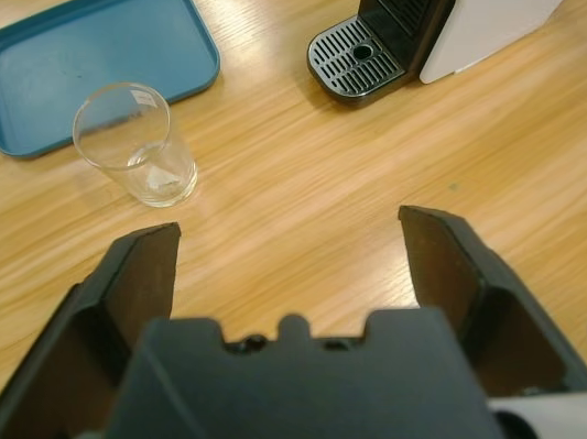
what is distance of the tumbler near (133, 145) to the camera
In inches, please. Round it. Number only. 13
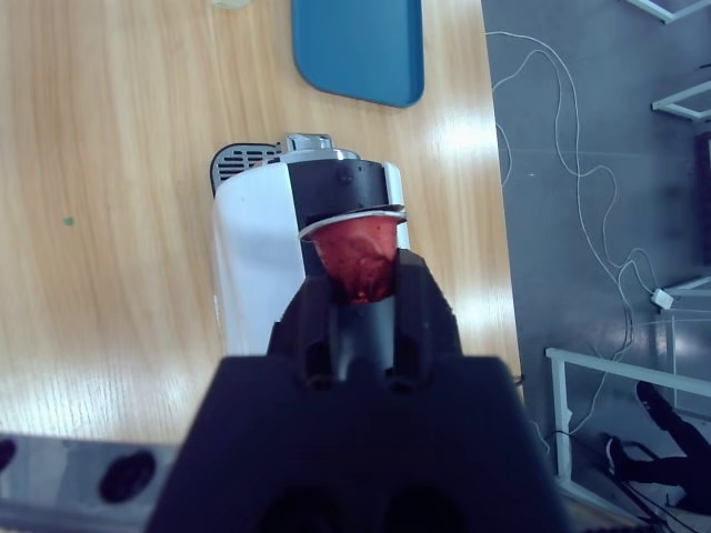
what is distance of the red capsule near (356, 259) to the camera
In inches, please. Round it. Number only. 4
